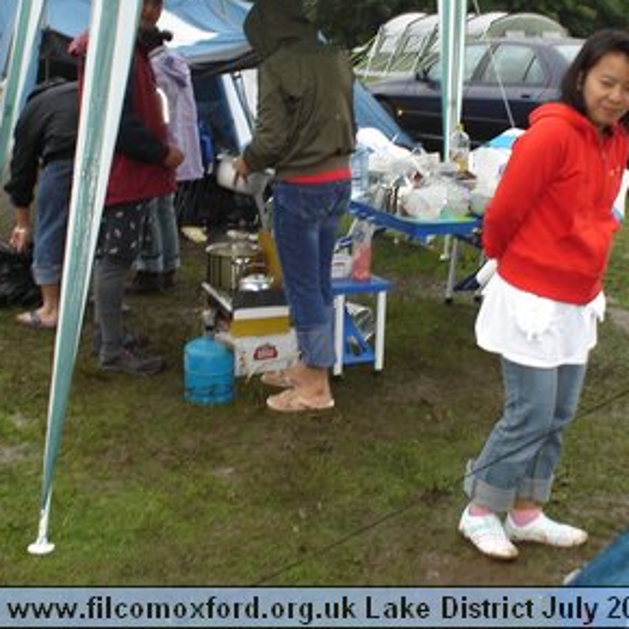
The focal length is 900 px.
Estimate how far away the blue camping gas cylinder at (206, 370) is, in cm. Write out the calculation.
Opposite edges: (209, 334), (209, 405)
Real size ~ 31.3 cm
Apparent size = 405 - 334 = 71 px
Depth = focal length * real size / apparent size = 900 * 31.3 / 71 = 396.8 cm
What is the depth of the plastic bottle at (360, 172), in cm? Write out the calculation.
Opposite edges: (359, 145), (358, 199)
Real size ~ 28.0 cm
Apparent size = sqrt((359 - 358)**2 + (199 - 145)**2) = 54 px
Depth = focal length * real size / apparent size = 900 * 28.0 / 54 = 466.7 cm
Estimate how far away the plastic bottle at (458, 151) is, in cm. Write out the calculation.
Opposite edges: (461, 124), (458, 171)
Real size ~ 28.5 cm
Apparent size = sqrt((461 - 458)**2 + (171 - 124)**2) = 47 px
Depth = focal length * real size / apparent size = 900 * 28.5 / 47 = 545.7 cm
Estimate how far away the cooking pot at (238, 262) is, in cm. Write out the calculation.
Opposite edges: (204, 265), (265, 265)
Real size ~ 29.2 cm
Apparent size = 265 - 204 = 61 px
Depth = focal length * real size / apparent size = 900 * 29.2 / 61 = 430.8 cm
